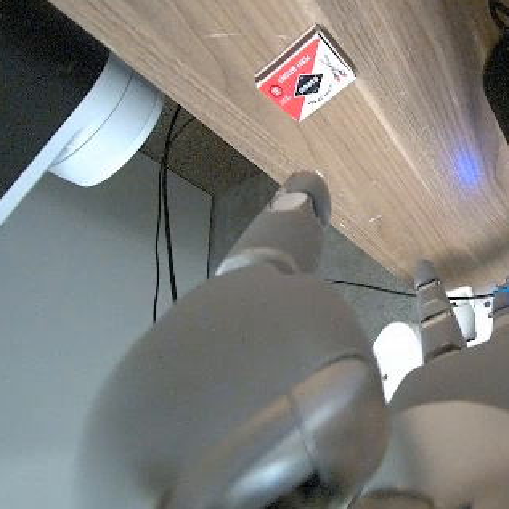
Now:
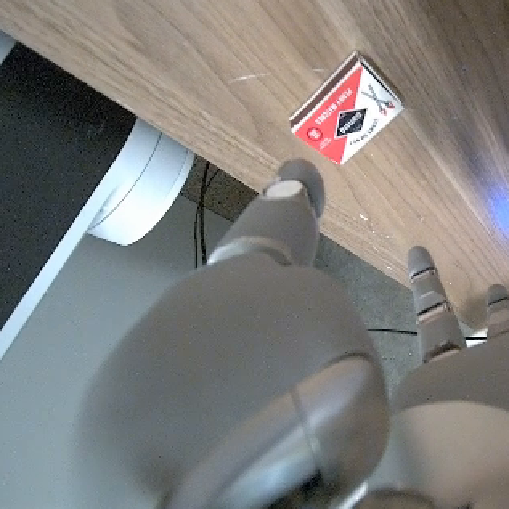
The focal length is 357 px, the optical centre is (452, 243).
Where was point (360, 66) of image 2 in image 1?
[318, 37]
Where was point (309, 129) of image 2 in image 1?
[271, 86]
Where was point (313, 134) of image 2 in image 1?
[275, 90]
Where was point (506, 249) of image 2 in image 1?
[452, 220]
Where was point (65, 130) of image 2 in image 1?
[34, 64]
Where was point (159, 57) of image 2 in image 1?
[143, 7]
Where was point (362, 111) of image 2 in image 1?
[318, 76]
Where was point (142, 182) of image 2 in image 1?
[111, 122]
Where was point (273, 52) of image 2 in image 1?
[243, 16]
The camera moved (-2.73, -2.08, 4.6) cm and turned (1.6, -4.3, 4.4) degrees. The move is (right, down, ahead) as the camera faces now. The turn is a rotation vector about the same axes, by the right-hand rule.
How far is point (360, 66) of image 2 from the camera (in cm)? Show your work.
In image 1: (318, 37)
Lens distortion: small, but non-square pixels can throw off triangulation
Depth ≈ 18.1 cm
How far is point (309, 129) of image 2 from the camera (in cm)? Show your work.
In image 1: (271, 86)
Lens distortion: small, but non-square pixels can throw off triangulation
Depth ≈ 19.7 cm
